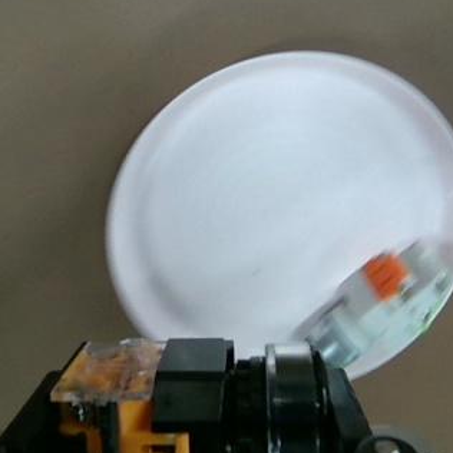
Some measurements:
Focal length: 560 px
the white plate at pixel [294, 165] width (real)	18.2 centimetres.
lens-to-white plate at pixel [294, 165] distance	28.6 centimetres.
